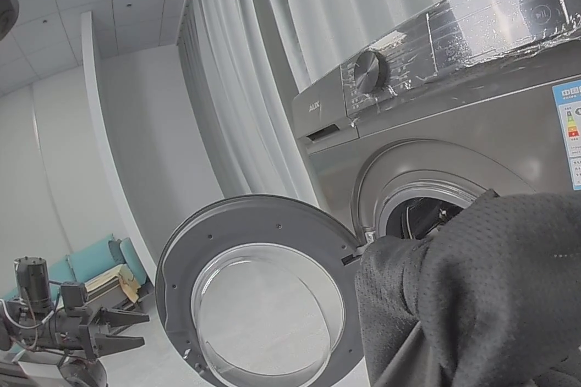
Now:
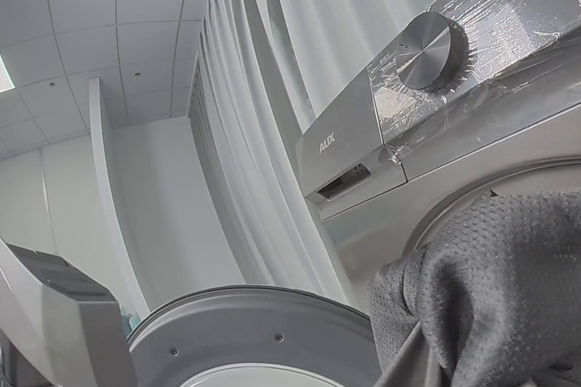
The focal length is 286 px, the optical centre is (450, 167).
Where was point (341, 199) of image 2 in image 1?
[321, 142]
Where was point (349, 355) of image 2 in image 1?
[323, 242]
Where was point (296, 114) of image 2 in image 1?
[287, 56]
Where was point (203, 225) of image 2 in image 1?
[191, 152]
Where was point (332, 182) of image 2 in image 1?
[316, 131]
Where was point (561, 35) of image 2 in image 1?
[426, 81]
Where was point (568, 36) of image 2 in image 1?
[429, 82]
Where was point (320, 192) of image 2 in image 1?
[308, 136]
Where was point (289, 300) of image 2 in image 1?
[286, 204]
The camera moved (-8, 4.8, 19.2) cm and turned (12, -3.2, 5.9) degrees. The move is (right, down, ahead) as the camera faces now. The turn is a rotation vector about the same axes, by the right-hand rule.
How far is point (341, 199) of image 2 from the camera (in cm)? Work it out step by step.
In image 1: (321, 142)
Lens distortion: too large to triangulate
Depth by eye ≈ 34.4 cm
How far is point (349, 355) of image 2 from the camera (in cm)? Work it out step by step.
In image 1: (323, 242)
Lens distortion: too large to triangulate
Depth by eye ≈ 28.1 cm
